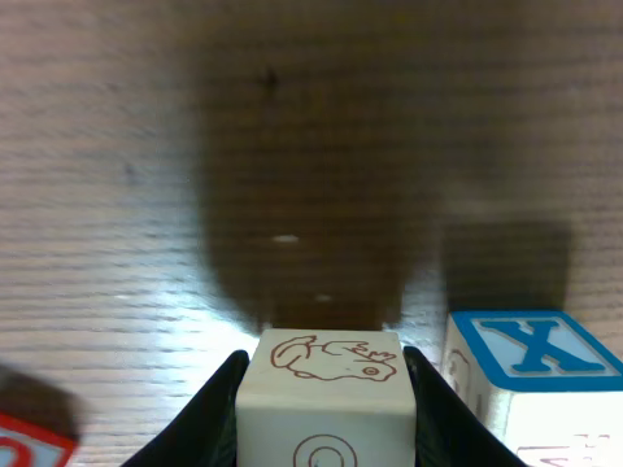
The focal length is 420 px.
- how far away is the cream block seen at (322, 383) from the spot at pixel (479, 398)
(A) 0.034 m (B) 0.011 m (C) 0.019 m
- A
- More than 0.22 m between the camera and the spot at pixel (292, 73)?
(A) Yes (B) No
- B
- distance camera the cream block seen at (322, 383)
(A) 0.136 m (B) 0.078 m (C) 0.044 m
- B
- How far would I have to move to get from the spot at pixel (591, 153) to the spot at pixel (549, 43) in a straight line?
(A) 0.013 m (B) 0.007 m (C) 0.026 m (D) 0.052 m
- C
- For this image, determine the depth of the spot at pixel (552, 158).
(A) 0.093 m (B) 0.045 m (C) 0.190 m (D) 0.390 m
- A
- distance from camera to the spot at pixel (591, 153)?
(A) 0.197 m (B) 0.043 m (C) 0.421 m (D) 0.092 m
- D
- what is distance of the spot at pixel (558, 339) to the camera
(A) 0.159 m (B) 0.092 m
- B
